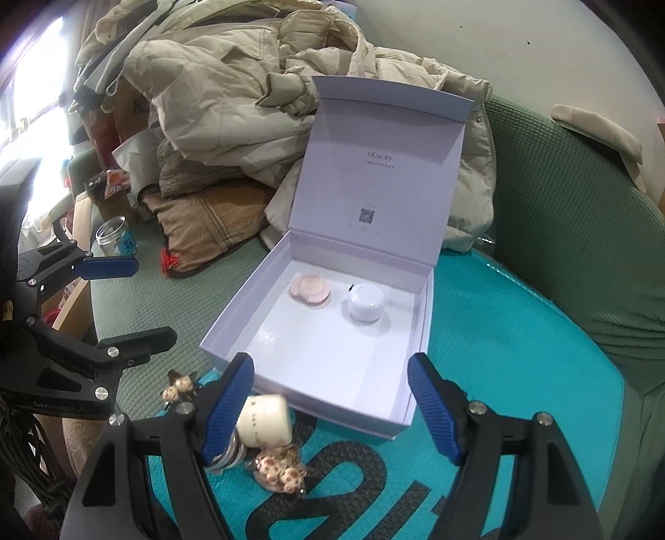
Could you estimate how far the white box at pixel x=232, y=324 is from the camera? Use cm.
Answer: 28.3 centimetres
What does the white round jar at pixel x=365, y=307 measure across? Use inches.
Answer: 1.8 inches
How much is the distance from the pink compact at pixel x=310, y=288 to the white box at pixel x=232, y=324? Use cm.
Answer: 11.7 centimetres
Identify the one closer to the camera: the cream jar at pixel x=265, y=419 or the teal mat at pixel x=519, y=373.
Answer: the cream jar
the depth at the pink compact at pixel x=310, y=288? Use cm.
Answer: 35.0 centimetres
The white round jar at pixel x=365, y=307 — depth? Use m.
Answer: 0.304 metres
